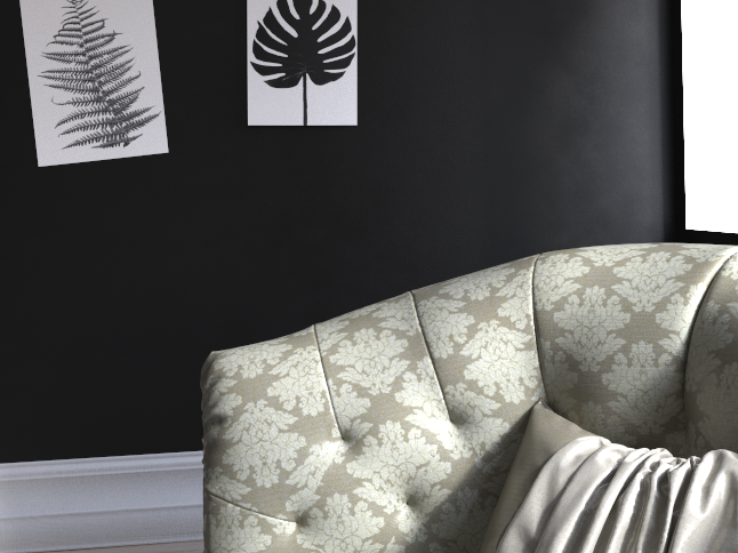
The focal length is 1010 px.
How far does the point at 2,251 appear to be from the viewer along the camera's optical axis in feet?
12.2

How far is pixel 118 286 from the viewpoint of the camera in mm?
3760

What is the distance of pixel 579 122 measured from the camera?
3.83 meters

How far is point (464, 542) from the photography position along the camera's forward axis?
1951 millimetres

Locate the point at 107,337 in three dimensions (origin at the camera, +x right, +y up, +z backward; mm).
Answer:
(-958, -224, -3772)

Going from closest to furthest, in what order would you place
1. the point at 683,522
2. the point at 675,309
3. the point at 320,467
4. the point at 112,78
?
the point at 683,522 → the point at 675,309 → the point at 320,467 → the point at 112,78

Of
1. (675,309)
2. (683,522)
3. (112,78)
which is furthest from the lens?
(112,78)

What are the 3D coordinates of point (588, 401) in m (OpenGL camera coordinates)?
(0.41, -0.23, -1.89)

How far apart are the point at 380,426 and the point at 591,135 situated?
2204 mm

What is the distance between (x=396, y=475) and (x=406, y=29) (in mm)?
2223

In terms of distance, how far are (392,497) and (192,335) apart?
1967 mm

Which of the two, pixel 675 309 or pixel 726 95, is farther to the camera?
pixel 726 95

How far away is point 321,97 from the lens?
3.74m

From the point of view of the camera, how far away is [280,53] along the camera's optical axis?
372cm

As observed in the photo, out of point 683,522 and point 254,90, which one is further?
point 254,90

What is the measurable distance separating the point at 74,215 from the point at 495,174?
1560mm

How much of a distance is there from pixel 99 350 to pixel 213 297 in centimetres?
45

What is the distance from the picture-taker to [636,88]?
12.6 feet

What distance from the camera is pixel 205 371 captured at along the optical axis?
2.13m

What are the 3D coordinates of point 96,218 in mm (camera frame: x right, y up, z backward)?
(-992, 211, -3736)

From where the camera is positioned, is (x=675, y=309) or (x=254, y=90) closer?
(x=675, y=309)

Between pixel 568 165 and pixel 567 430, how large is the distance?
2.17 metres

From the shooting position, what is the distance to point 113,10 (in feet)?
12.1
